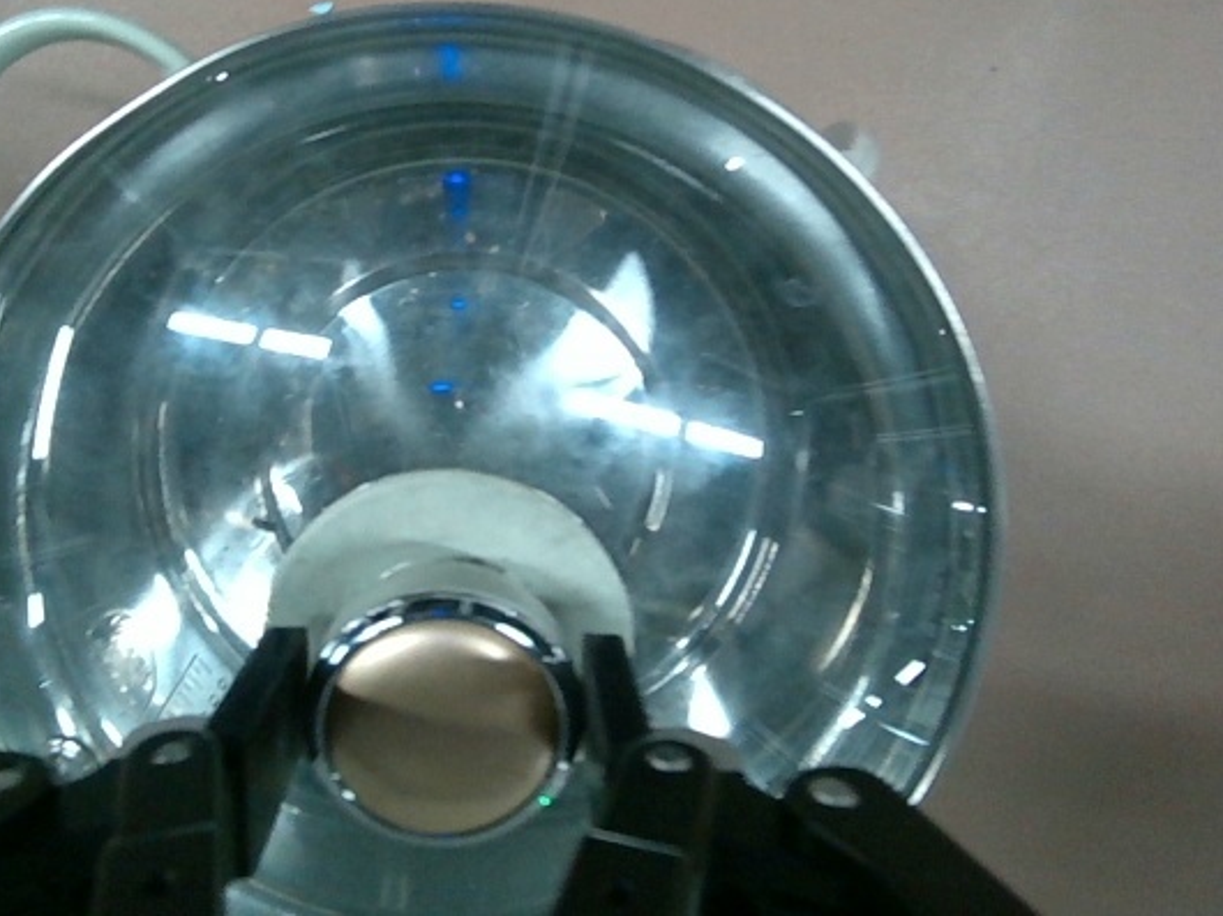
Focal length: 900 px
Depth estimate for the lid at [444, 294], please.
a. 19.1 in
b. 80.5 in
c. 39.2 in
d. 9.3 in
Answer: d
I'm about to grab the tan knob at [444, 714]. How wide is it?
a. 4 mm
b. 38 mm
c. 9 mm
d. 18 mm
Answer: b
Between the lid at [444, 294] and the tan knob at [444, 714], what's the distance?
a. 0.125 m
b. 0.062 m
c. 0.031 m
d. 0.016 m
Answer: a
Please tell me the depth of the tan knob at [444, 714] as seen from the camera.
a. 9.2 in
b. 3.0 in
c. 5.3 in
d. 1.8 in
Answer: c
